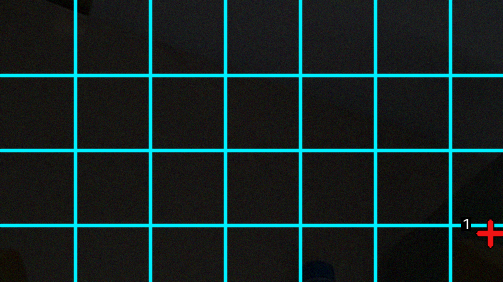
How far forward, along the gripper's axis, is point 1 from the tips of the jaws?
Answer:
19.1cm
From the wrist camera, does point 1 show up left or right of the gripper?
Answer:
right
